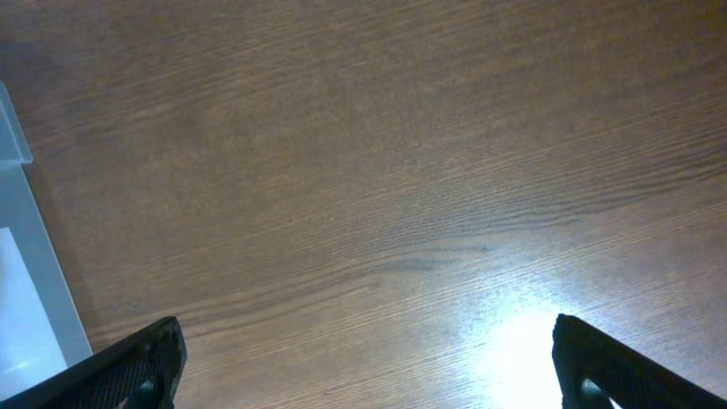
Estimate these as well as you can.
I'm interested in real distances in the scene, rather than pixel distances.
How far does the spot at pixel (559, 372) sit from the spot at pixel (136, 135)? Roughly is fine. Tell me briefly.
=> Around 12 in.
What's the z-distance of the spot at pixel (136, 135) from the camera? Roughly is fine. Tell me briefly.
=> Maybe 11 in.
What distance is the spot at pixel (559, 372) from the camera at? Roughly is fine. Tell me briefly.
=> Depth: 4 in.
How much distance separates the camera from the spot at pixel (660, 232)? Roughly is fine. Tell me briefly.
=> Close to 12 in.
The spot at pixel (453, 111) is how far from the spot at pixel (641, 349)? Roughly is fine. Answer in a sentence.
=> That's roughly 10 in.
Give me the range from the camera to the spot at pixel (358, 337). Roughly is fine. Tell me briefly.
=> 12 in, roughly.
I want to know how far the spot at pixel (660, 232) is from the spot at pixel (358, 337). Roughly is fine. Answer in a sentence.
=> I'd say 10 in.
